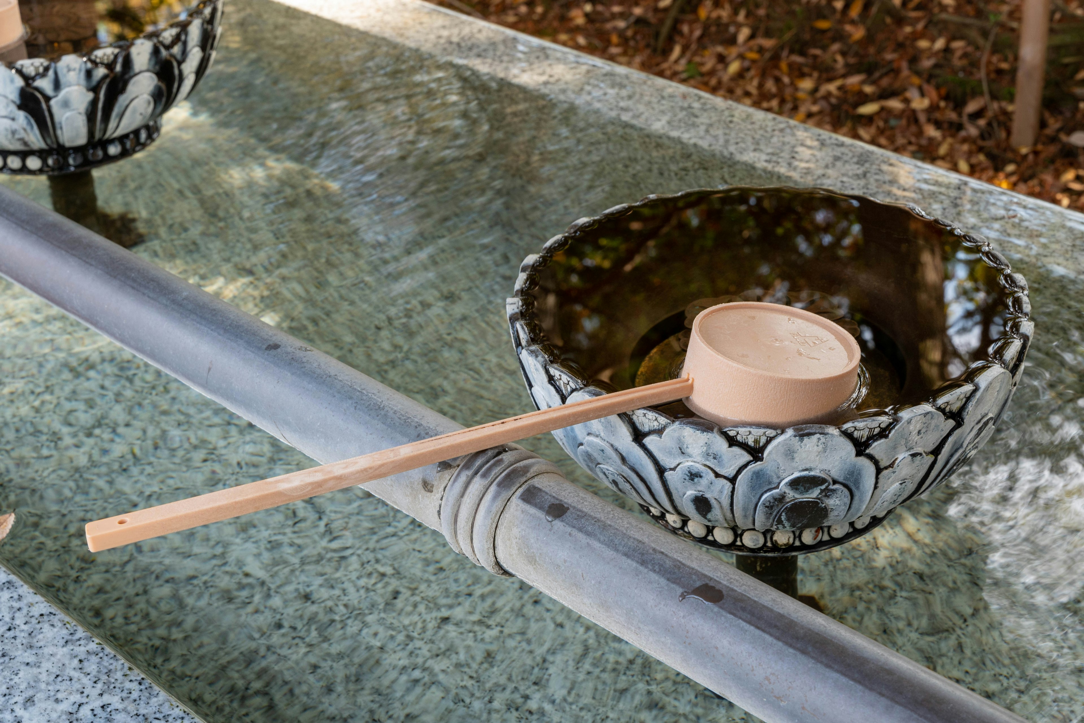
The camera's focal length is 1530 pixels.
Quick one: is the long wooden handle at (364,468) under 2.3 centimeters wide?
Yes.
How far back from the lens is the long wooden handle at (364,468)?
706 millimeters or so.
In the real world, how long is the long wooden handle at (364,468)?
286 millimeters end to end.
